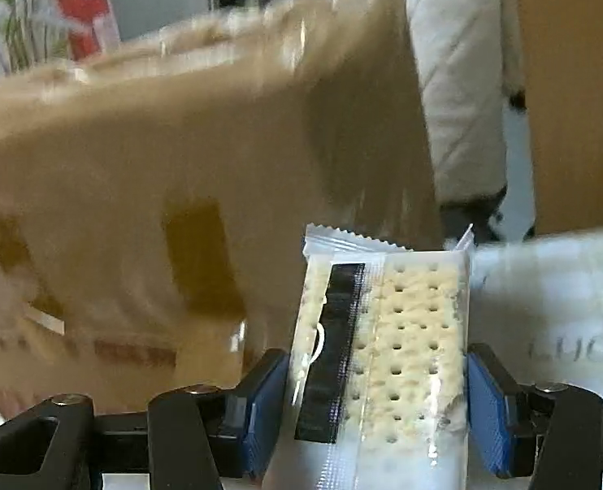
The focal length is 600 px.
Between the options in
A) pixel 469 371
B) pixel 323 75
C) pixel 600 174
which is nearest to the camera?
pixel 469 371

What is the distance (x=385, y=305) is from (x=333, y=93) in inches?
3.88

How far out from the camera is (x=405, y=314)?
13.9 cm

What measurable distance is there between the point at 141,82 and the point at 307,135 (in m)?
0.064

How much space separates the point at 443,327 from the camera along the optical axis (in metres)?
0.134

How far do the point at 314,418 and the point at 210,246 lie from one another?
0.121 meters

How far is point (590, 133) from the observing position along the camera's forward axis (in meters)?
0.549

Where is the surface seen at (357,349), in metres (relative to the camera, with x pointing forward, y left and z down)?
(0.135, -0.012, 0.024)

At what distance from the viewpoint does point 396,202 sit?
0.294m

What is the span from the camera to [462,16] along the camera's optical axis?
69.7cm

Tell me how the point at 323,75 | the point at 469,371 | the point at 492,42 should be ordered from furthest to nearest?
1. the point at 492,42
2. the point at 323,75
3. the point at 469,371

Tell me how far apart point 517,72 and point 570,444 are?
759 millimetres

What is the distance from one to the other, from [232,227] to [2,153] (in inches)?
4.53

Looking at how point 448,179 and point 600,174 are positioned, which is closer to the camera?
point 600,174

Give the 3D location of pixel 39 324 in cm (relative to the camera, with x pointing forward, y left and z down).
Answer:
(30.0, 14.0, 4.3)

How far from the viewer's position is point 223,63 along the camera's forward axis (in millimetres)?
198

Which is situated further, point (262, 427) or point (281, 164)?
point (281, 164)

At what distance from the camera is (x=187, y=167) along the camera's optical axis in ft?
0.719

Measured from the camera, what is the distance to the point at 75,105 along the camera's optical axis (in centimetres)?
22.1

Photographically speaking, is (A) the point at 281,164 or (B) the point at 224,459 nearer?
(B) the point at 224,459

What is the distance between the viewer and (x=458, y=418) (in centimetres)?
11.8

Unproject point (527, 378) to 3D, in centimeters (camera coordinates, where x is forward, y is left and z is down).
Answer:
(33.3, -13.1, 8.0)
